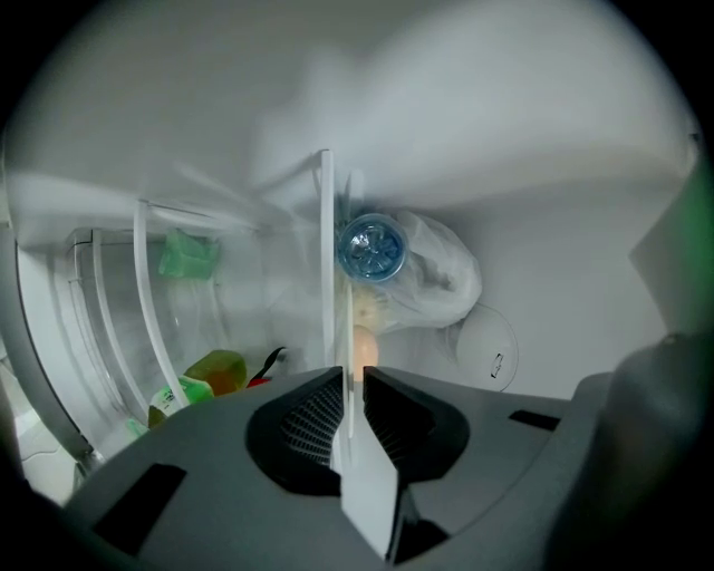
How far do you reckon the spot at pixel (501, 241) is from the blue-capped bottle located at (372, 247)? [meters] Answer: ~0.162 meters
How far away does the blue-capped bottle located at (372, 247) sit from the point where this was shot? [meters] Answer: Roughly 0.154 meters.
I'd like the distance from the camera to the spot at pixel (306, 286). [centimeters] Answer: Approximately 38.7 centimeters.
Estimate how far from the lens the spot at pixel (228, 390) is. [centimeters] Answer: The depth is 27.5 centimeters.
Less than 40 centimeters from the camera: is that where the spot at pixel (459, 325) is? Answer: yes
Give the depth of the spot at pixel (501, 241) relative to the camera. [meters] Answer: Around 0.163 meters.
